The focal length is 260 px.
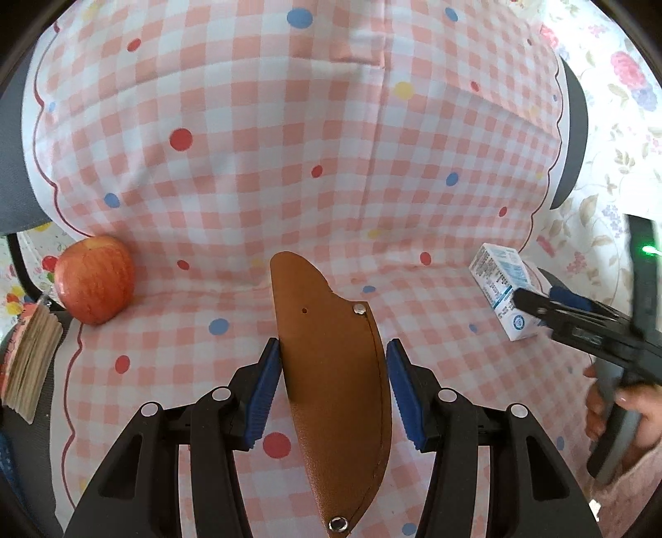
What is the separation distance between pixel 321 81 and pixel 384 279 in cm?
17.1

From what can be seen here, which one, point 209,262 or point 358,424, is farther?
point 209,262

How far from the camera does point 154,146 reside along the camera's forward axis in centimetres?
11.0

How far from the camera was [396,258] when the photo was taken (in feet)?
0.84

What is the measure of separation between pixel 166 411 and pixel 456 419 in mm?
95

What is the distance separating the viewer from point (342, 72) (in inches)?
4.60

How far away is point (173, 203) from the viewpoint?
0.15 metres

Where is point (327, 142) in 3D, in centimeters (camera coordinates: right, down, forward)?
(-0.3, -9.2, 15.2)

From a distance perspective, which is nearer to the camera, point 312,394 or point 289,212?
point 312,394

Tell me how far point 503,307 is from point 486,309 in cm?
1.9

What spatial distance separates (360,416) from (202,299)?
153 millimetres

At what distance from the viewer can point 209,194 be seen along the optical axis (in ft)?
0.48

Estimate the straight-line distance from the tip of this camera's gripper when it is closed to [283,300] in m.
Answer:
0.04

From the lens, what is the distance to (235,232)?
0.17m

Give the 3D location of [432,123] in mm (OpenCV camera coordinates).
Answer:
(76, -121, 158)

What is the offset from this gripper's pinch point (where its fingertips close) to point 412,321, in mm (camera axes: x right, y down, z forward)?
(62, -4, 60)

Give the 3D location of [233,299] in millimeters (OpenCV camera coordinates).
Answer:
(-80, 13, 193)

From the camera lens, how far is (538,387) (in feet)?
0.54

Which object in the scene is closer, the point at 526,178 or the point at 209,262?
the point at 209,262

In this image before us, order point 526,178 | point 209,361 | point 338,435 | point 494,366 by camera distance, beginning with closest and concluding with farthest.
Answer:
point 338,435, point 209,361, point 494,366, point 526,178

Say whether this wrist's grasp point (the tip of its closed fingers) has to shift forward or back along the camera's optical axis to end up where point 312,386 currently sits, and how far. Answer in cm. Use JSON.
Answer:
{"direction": "back", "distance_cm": 2.5}

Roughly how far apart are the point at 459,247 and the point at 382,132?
0.18m

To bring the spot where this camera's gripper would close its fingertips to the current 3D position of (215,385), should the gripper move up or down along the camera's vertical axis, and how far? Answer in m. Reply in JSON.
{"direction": "down", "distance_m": 0.028}

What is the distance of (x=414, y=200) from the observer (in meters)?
0.21

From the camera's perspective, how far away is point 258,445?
0.368 feet

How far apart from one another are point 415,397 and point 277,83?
0.536 feet

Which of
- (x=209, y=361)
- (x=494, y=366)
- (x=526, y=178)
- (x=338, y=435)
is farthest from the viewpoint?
(x=526, y=178)
